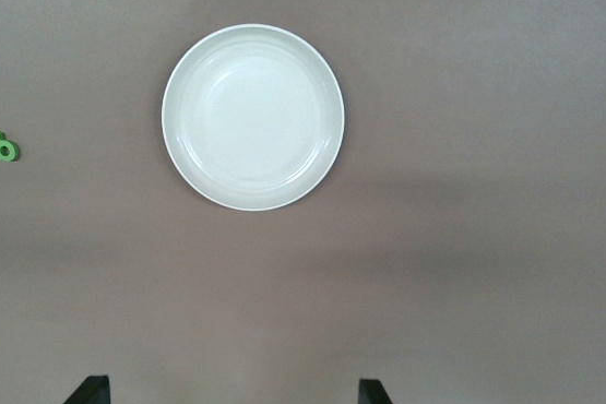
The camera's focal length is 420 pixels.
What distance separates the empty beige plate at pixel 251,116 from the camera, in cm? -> about 47.2 cm
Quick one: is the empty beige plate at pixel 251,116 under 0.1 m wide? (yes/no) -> no
